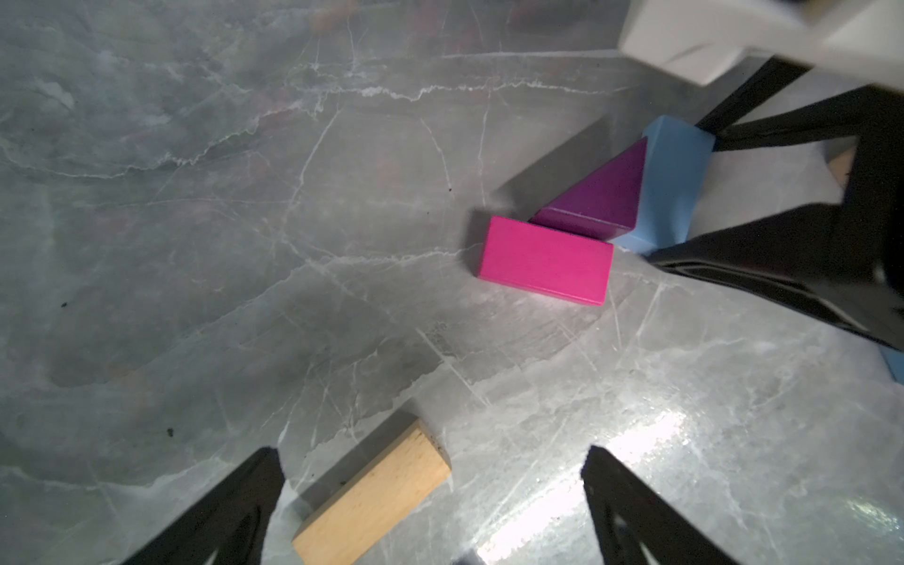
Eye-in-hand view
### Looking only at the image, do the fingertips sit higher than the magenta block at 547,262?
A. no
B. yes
A

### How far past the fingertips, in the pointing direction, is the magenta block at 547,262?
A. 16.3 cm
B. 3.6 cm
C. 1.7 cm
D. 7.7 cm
D

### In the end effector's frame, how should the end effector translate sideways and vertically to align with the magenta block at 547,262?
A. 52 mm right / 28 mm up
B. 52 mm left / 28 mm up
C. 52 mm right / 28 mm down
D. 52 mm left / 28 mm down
A

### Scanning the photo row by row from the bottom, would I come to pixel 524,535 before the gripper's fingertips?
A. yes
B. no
A

